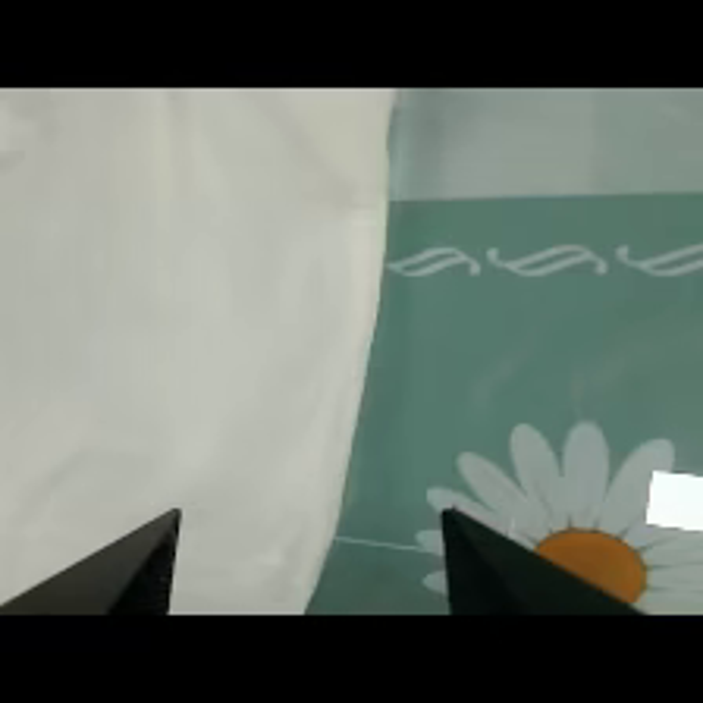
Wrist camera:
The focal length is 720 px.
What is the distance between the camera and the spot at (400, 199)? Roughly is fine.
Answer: The range from the camera to the spot at (400, 199) is 21 centimeters.
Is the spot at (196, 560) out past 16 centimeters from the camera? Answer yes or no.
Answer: Yes.
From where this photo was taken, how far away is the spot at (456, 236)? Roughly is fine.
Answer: In camera coordinates, the spot at (456, 236) has a depth of 21 centimeters.
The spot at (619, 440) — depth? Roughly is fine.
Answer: From the lens, the spot at (619, 440) is about 22 centimeters away.
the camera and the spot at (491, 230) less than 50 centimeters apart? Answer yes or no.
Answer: Yes.
